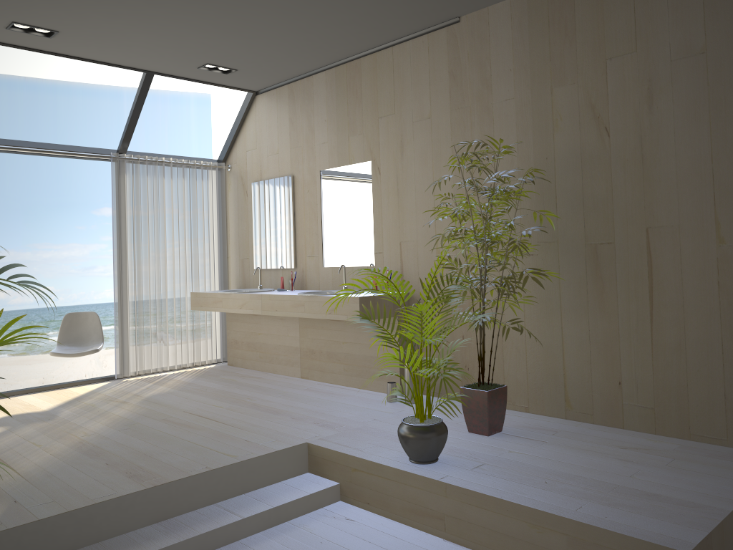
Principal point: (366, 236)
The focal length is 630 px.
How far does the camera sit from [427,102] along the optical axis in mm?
4768

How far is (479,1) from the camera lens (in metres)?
4.29

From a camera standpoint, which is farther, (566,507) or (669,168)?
(669,168)

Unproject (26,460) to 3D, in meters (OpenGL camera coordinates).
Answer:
(-1.87, -1.23, -3.49)

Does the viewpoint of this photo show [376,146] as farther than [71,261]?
No

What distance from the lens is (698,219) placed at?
3408 millimetres

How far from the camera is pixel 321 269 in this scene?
565 centimetres

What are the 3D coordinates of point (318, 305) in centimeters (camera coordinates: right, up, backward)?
(-37, -52, -486)

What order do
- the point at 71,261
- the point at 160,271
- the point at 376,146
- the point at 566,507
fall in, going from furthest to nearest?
the point at 71,261 > the point at 160,271 > the point at 376,146 > the point at 566,507

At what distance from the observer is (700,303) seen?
11.2ft

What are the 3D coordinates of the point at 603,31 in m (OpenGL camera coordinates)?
(1.42, 1.22, -3.78)

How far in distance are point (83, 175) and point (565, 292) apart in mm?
13988

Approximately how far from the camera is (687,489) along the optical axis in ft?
9.00

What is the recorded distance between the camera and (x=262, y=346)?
6063mm

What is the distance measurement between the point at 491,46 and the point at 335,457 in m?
2.86

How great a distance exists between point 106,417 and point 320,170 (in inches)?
104

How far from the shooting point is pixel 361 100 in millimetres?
5277

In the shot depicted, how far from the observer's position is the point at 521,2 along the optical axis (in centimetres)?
419

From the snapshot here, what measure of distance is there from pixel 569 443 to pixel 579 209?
1383mm

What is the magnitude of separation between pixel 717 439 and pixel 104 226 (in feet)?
48.2

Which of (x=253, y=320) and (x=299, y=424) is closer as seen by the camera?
(x=299, y=424)

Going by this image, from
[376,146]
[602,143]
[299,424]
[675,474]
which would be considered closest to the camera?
[675,474]

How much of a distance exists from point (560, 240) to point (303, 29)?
7.86 feet
